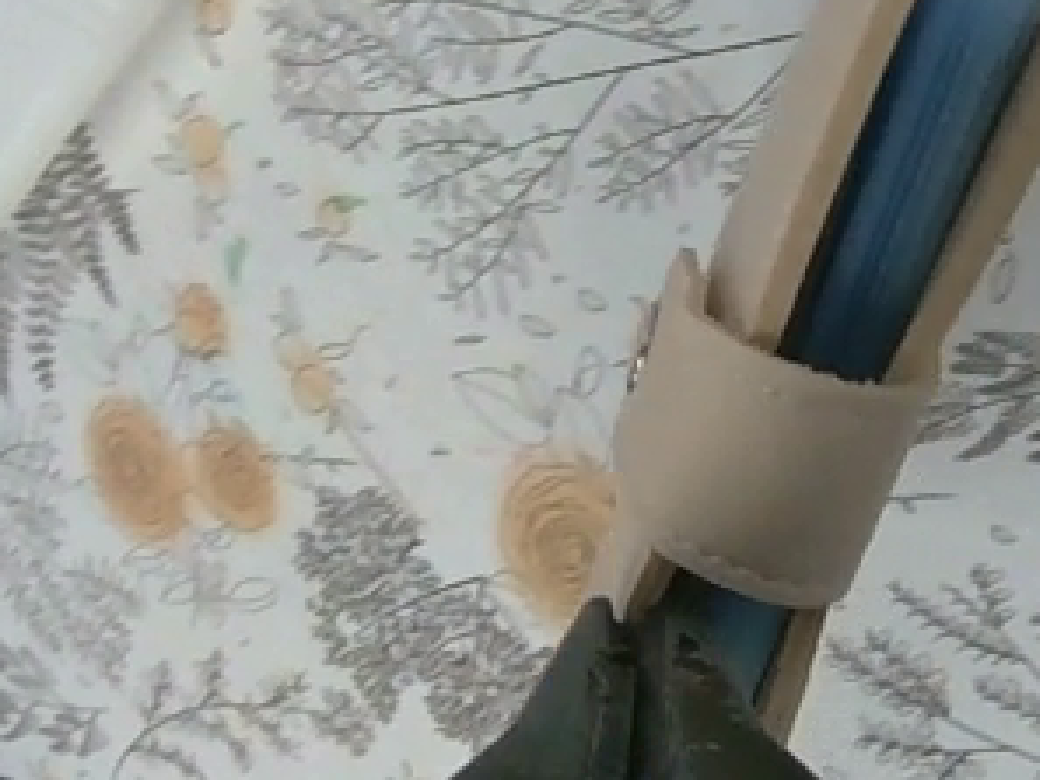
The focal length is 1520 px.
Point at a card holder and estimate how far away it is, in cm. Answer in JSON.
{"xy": [901, 152], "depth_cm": 12.6}
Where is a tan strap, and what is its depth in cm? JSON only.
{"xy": [765, 442], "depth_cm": 13.1}
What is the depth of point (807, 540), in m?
0.135
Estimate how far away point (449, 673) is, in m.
0.344
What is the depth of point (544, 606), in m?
0.319
